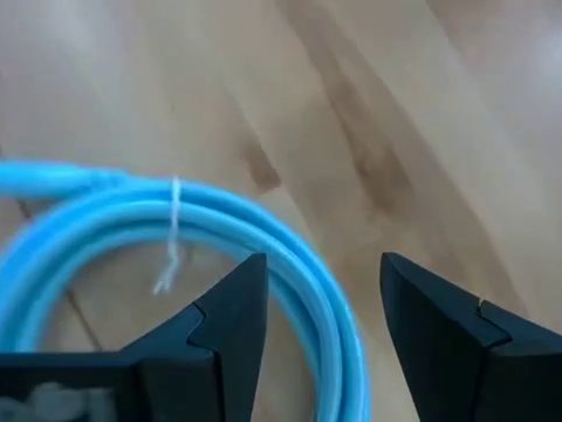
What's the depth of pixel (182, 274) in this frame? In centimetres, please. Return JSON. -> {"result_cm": 14.1}
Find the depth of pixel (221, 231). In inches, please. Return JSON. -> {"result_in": 5.0}
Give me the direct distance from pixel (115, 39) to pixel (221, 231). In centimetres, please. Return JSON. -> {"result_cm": 8.8}
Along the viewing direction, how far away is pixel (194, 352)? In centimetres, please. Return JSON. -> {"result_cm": 5.7}
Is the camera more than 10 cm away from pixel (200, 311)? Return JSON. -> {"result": false}
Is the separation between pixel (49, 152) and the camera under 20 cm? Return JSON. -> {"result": true}
